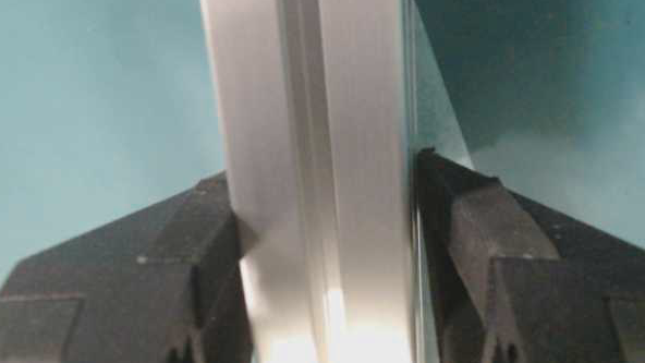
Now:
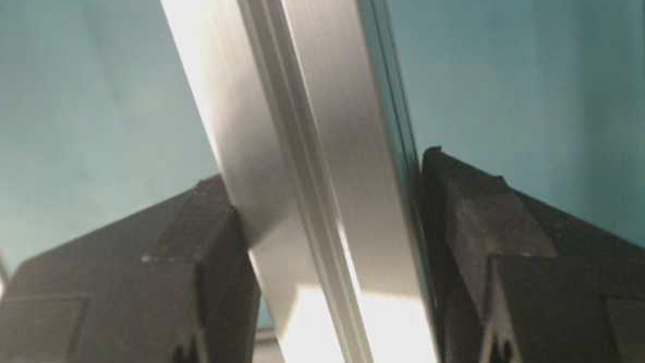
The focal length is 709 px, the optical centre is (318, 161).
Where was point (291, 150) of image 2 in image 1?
moved
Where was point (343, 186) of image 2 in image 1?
moved
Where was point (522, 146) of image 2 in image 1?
out of view
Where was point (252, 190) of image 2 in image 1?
moved
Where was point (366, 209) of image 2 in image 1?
moved
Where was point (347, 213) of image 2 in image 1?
moved
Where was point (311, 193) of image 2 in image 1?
moved
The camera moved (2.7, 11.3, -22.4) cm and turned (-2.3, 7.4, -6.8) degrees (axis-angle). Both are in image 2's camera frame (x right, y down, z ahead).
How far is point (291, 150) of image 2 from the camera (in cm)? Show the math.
Match in image 1: it moved, so can't triangulate
Depth ≈ 11.8 cm
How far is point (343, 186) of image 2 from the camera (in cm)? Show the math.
Match in image 1: it moved, so can't triangulate
Depth ≈ 11.9 cm
